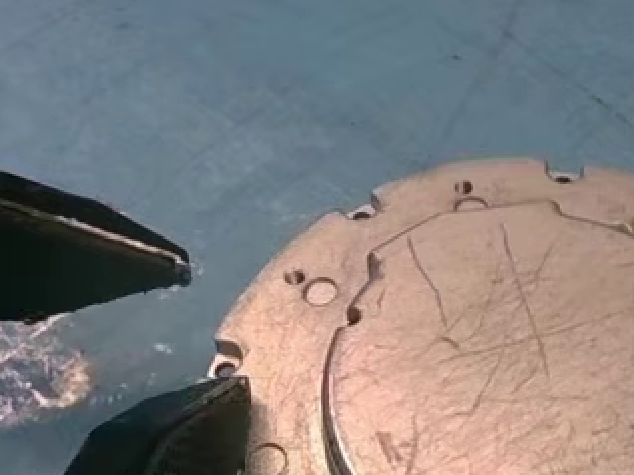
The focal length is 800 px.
In this picture, how far from the camera is the spot at 628,371?
A. 0.094 m B. 0.194 m C. 0.046 m D. 0.399 m
Answer: A
Is the spot at 311,119 at a shallower depth than the spot at 440,297?
A. No B. Yes
Answer: A
how far away is the spot at 566,19 from the camera in this shot
A. 0.153 m B. 0.250 m
Answer: B
Can you tell how far the spot at 13,457 is from the camera?
A. 0.068 m B. 0.106 m C. 0.165 m
Answer: C
How far is the spot at 13,457 away from the spot at 480,343?
A. 0.232 m B. 0.337 m C. 0.110 m D. 0.159 m
Answer: C
Would the spot at 480,343 be more than 0.2 m from the camera in this shot?
A. No B. Yes
Answer: A
How far does the spot at 628,371 sit from the spot at 440,297?
A. 0.007 m B. 0.026 m C. 0.013 m D. 0.003 m
Answer: B
